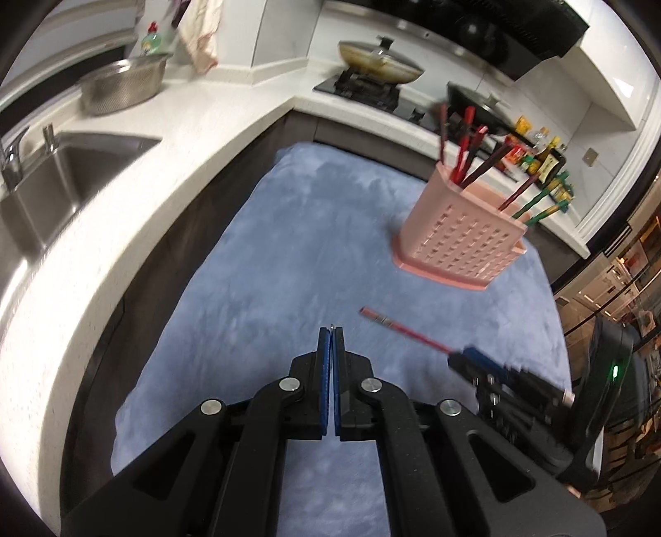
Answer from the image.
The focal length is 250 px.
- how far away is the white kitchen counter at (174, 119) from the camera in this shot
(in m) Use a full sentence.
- Relative to the camera, the white kitchen counter at (174, 119) sits at a depth of 0.345 meters.
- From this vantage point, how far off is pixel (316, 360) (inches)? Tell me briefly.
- The camera sees pixel (316, 360) at a depth of 4.0 inches.
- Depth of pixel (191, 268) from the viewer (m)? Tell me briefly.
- Pixel (191, 268) sits 0.384 meters from the camera.
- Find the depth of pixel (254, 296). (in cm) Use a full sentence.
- Seen from the camera, pixel (254, 296) lies at a depth of 26.9 centimeters.
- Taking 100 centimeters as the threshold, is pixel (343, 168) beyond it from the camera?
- no
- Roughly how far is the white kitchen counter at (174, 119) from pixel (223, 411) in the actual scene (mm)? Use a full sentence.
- The direct distance between the white kitchen counter at (174, 119) and pixel (223, 411) works out to 497 millimeters.
